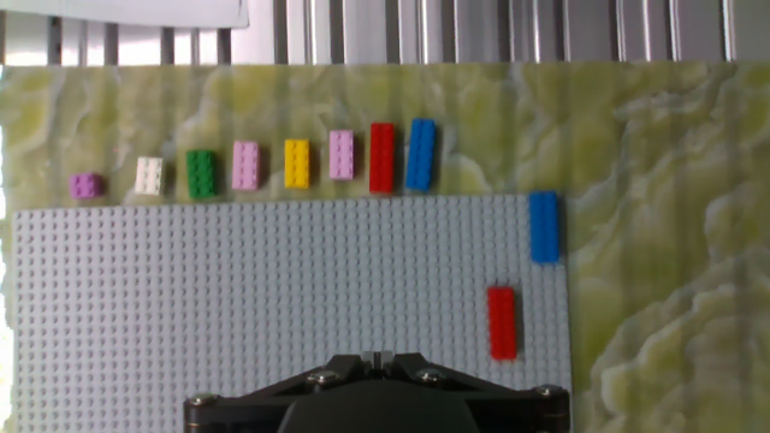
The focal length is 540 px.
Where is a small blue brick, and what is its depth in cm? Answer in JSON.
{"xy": [544, 200], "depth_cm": 36.9}
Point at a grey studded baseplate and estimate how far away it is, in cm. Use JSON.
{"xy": [185, 300], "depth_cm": 37.3}
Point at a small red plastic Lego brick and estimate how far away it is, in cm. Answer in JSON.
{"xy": [501, 296], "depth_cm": 36.7}
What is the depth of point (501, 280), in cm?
37.7
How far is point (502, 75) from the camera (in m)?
0.385
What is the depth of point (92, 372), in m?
0.371
